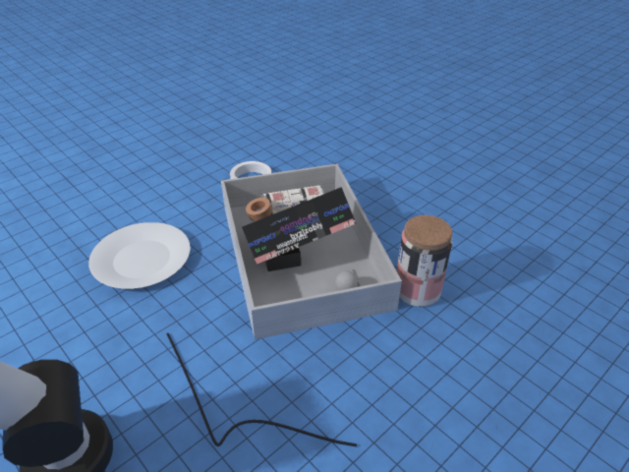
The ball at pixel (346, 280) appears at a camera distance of 964 millimeters.
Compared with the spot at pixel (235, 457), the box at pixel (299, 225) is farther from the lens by 216 millimeters.
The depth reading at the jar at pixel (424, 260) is 888 millimeters.
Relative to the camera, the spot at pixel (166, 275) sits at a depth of 1003 millimeters.
